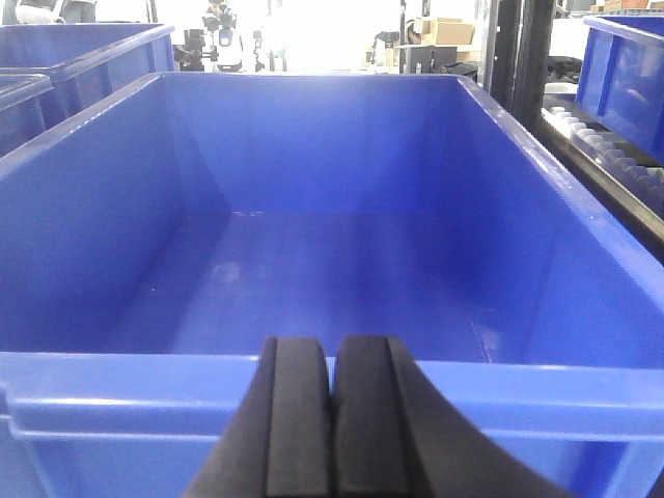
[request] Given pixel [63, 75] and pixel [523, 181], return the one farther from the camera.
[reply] pixel [63, 75]
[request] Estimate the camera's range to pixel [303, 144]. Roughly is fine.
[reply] 0.61 m
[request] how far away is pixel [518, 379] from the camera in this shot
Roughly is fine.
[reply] 0.17 m
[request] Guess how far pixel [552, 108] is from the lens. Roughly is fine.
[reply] 1.02 m
